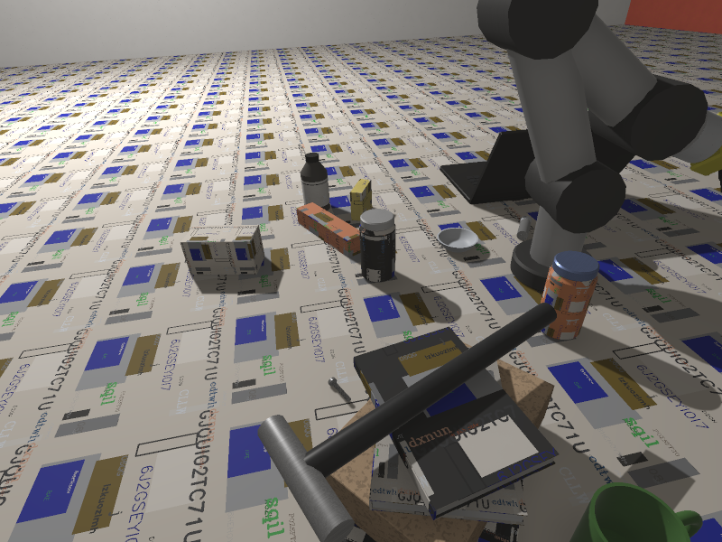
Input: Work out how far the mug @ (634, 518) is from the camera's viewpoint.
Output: approximately 14.6 inches
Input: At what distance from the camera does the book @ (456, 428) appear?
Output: approximately 15.0 inches
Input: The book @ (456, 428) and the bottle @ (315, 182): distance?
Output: approximately 26.4 inches
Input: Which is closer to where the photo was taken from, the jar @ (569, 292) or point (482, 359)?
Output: point (482, 359)
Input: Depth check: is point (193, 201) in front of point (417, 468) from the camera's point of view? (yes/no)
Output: no
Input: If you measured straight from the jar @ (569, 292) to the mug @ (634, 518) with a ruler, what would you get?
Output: approximately 10.5 inches
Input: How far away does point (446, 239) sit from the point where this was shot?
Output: approximately 33.0 inches
